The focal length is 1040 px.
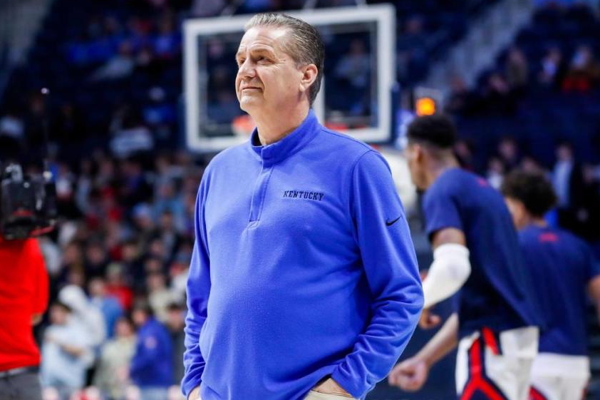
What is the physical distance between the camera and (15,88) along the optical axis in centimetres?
1762

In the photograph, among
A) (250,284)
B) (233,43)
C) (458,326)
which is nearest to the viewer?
(250,284)

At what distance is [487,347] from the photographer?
15.2 feet

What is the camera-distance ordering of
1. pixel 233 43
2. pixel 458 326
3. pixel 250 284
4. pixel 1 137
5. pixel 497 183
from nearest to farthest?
pixel 250 284, pixel 458 326, pixel 233 43, pixel 497 183, pixel 1 137

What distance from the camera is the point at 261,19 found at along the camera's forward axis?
10.5 ft

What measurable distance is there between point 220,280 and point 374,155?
591mm

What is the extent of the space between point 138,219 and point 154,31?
16.5ft

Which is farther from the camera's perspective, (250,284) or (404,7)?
(404,7)

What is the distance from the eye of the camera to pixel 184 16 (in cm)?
1768

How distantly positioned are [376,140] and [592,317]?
165 inches

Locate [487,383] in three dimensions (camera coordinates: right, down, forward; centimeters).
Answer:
(82, 81, 460)

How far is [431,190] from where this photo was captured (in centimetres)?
465

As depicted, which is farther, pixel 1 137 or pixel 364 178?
pixel 1 137

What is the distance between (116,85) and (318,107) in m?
8.92

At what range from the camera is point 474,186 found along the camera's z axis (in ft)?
15.2

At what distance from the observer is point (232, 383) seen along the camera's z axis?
2.98 m

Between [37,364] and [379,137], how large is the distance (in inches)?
177

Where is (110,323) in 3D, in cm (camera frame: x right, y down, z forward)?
(-215, 140, 1179)

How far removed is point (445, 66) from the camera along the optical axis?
51.1 feet

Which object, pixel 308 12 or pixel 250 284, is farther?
pixel 308 12

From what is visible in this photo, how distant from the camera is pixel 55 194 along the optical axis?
4.46 meters

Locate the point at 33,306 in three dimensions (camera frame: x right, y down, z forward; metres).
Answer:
(-1.14, 0.46, 4.42)

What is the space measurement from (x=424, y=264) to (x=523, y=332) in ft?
7.80
